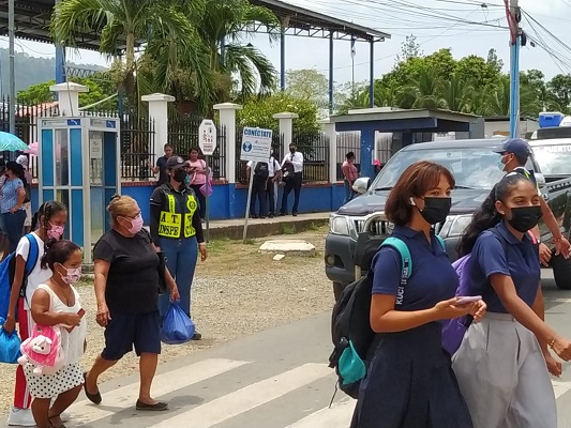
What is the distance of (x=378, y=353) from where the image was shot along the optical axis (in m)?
3.76

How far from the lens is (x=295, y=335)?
941 cm

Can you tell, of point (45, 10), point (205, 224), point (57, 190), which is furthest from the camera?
point (45, 10)

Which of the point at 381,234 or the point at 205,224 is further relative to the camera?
the point at 205,224

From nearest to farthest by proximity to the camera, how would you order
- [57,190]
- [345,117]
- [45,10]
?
[57,190] < [345,117] < [45,10]

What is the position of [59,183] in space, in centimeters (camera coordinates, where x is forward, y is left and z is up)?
(1357, 344, 46)

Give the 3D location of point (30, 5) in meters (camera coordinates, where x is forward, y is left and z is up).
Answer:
(33.70, 9.64, 7.88)

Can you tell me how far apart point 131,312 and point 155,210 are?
6.41 ft

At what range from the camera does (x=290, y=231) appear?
20828 mm

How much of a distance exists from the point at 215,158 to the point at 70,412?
14.6 metres

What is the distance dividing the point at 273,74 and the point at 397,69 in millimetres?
34235

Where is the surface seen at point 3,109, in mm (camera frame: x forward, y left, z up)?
(15273, 4828, 1790)

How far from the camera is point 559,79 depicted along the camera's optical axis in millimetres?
79061

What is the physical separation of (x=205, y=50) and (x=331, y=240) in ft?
53.2

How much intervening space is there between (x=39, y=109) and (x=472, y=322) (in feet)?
49.9

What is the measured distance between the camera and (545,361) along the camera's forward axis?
4178 millimetres

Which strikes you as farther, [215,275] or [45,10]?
[45,10]

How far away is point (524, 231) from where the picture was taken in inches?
168

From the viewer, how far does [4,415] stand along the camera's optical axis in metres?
6.64

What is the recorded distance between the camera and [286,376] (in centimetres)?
761

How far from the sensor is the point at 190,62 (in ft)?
76.1

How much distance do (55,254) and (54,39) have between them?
18283 millimetres
